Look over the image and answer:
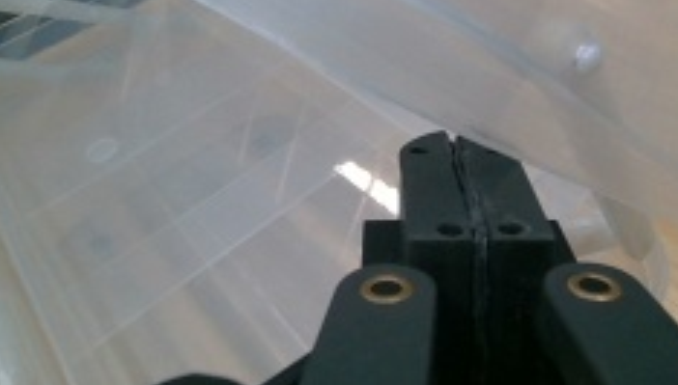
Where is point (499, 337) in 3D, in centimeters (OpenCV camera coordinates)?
(2.1, 1.9, 8.1)

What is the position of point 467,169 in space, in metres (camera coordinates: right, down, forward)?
(0.022, -0.004, 0.104)

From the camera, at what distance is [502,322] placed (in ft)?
0.265

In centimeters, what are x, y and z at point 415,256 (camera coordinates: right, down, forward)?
(1.0, 0.8, 8.0)

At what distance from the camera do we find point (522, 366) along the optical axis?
8.2cm

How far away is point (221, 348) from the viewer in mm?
323

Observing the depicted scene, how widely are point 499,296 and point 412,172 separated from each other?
2.8 centimetres

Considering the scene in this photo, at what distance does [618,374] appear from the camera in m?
0.056

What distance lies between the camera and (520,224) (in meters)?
0.082

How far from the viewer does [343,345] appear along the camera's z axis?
64mm

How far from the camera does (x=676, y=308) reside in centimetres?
29.0

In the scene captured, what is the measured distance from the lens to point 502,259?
7.9 cm

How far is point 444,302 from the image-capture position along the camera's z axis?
3.18 inches
